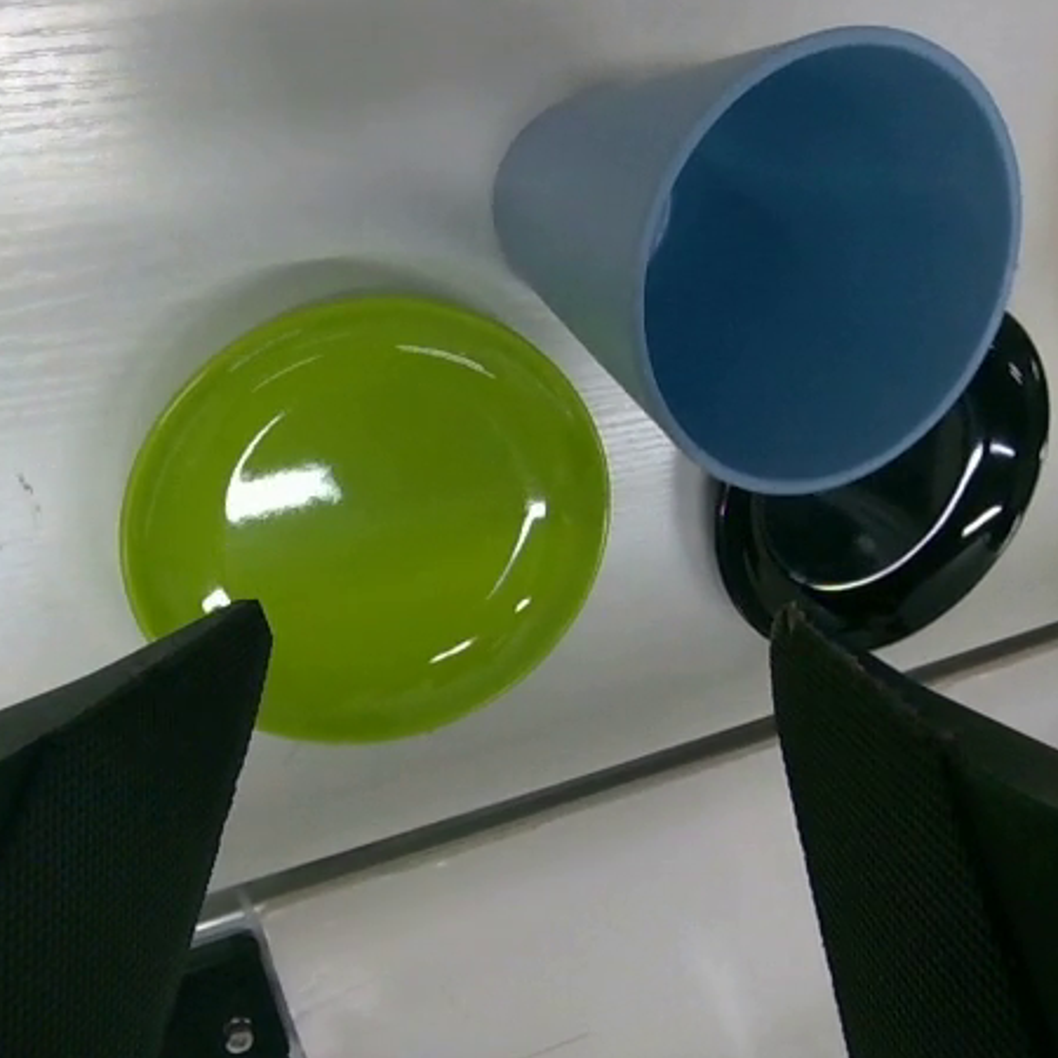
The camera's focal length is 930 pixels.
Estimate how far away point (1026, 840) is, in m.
0.07
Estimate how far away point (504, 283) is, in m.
0.28
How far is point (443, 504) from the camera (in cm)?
29.9
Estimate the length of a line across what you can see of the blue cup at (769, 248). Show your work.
Physical size ≈ 8.6 cm
Edges: (722, 60), (829, 488)
Size in the image = sqrt((829 - 722)^2 + (488 - 60)^2) = 441 px
